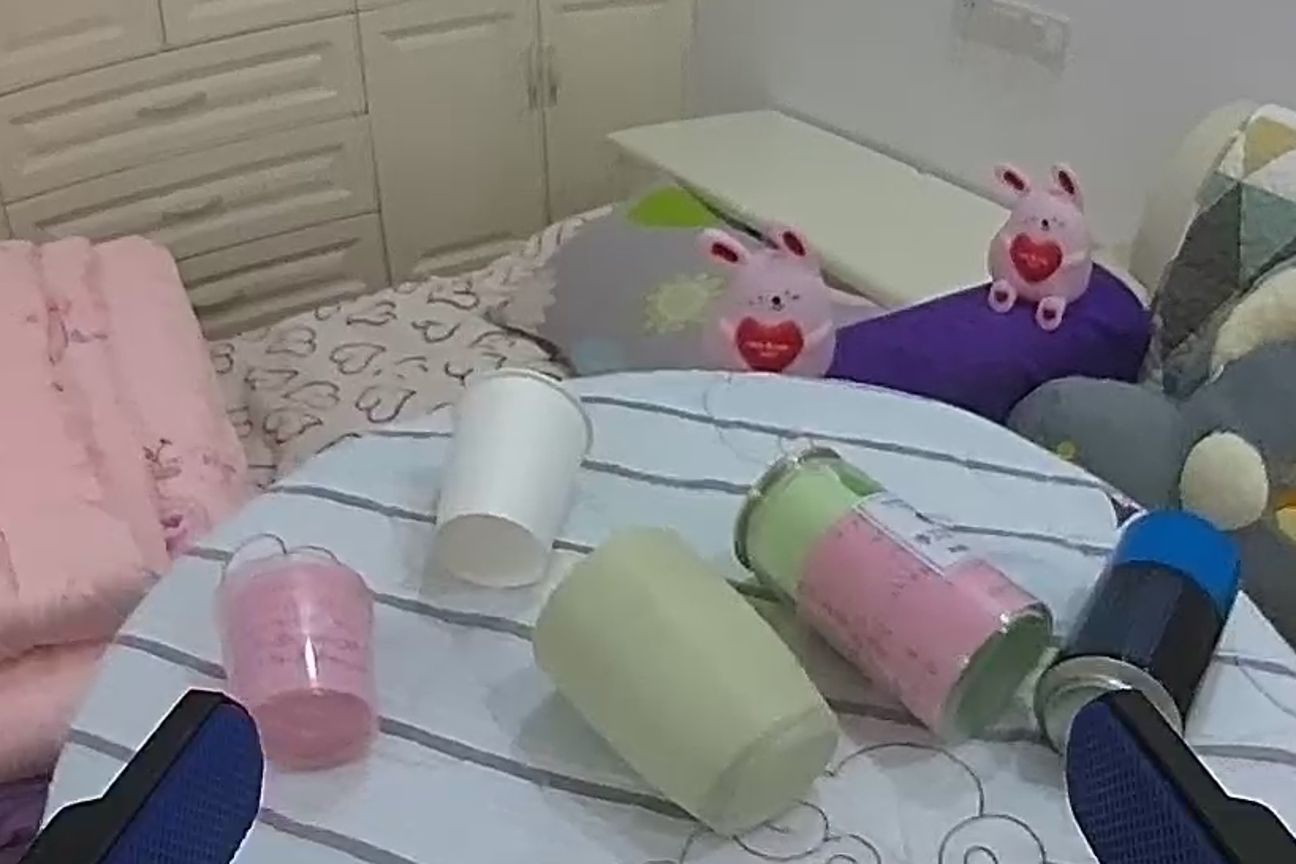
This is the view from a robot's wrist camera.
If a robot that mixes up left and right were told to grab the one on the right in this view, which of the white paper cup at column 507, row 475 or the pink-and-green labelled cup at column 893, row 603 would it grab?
the white paper cup

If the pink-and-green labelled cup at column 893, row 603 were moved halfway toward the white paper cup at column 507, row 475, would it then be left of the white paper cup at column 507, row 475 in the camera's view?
no

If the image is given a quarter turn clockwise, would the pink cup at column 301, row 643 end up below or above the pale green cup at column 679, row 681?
above

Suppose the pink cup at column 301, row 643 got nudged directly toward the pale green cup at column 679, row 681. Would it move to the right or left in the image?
right

